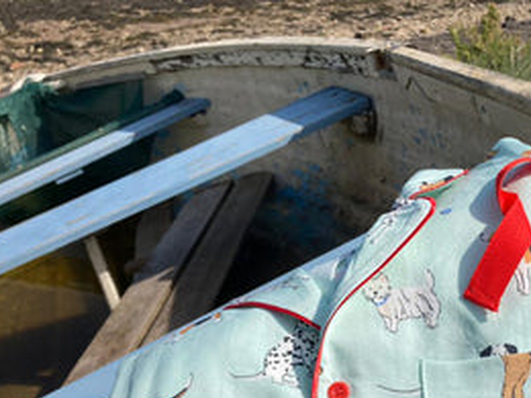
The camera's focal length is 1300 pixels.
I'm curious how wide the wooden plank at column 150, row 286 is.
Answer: About 0.3 ft.
